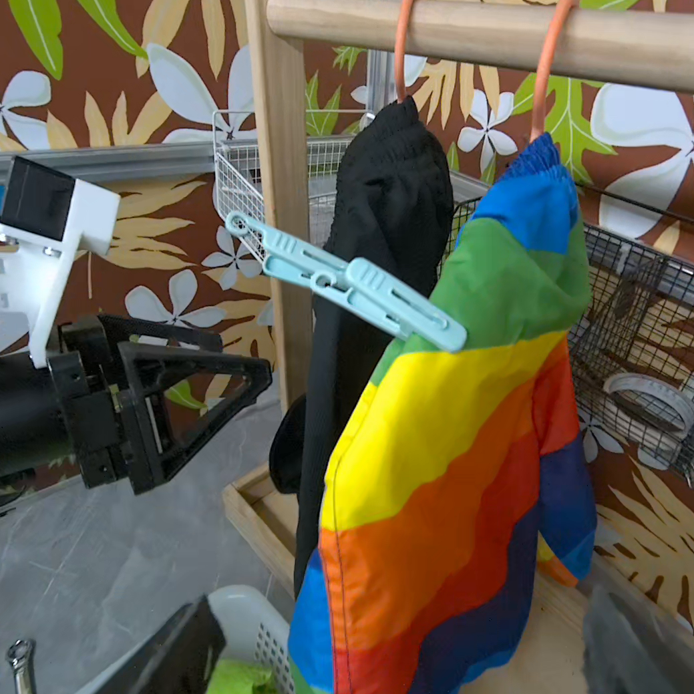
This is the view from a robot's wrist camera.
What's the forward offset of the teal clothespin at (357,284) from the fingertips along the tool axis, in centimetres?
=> 12.5 cm more.
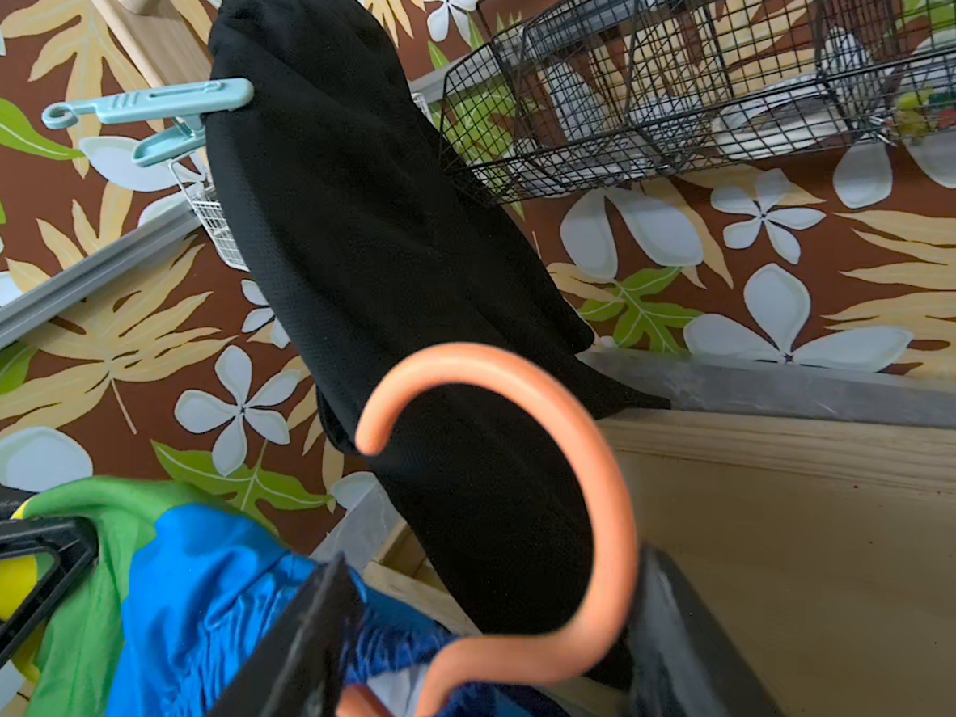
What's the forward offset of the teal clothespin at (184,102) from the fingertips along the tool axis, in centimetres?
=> 15.6 cm more.
